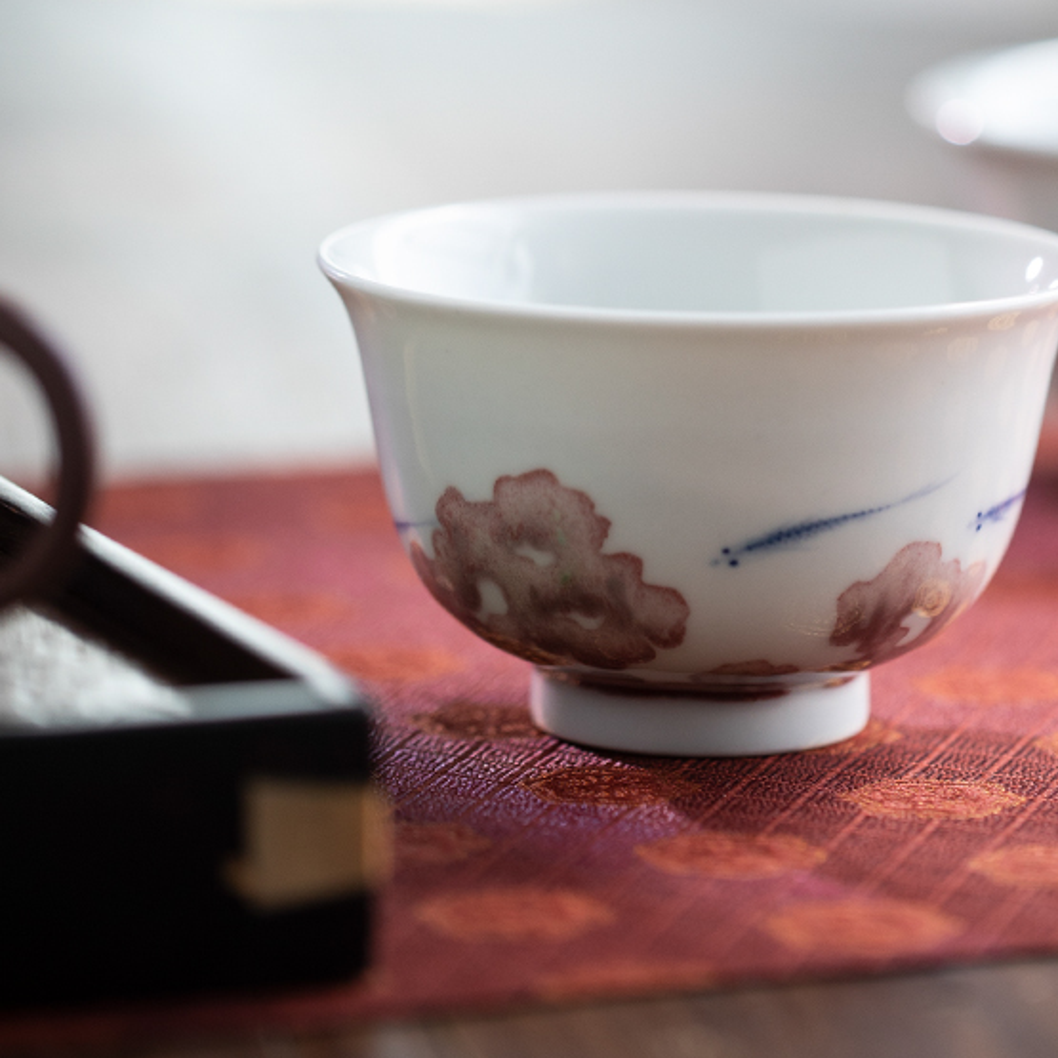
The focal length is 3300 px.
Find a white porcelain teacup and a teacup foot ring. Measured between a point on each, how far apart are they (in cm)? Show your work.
White porcelain teacup: pixel (704, 441), depth ~ 30.7 cm
Teacup foot ring: pixel (698, 717), depth ~ 32.7 cm
Offset in the image plane ~ 2.8 cm
Depth offset = 32.7 - 30.7 = 2.0 cm
Total distance = sqrt(offset in the image plane**2 + depth offset**2) = sqrt(2.8**2 + 2.0**2) = 3.4 cm
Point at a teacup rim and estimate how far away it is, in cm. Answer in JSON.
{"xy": [723, 321], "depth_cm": 30.1}
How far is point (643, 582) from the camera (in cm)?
31.3
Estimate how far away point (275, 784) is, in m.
0.264
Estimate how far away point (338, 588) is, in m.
0.392
